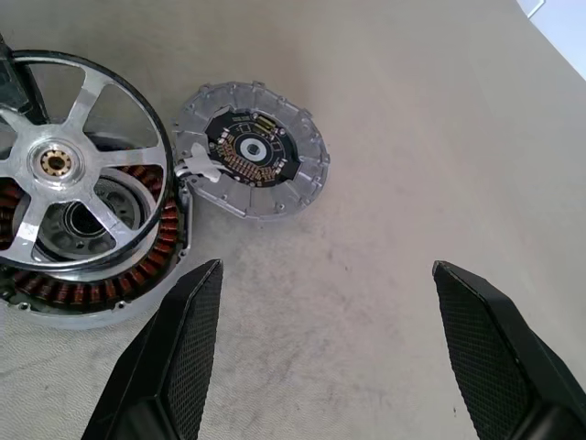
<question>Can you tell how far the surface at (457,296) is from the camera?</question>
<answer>93 mm</answer>
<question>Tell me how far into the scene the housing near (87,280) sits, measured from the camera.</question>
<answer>147 mm</answer>
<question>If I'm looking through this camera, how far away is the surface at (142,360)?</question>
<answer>67 mm</answer>
